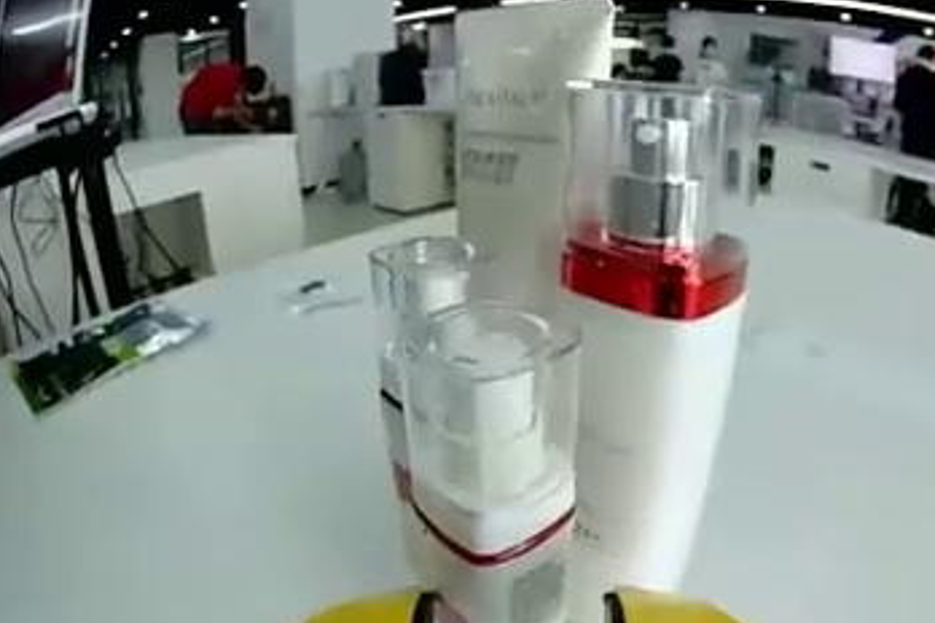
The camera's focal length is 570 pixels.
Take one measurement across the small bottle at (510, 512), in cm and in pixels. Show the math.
Actual size ≈ 3.1 cm
Endpoints: (415, 512), (573, 512)
Size in pixels = 573 − 415 = 158 px
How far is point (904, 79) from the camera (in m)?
3.05
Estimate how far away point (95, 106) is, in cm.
38.6
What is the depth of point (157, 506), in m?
0.22
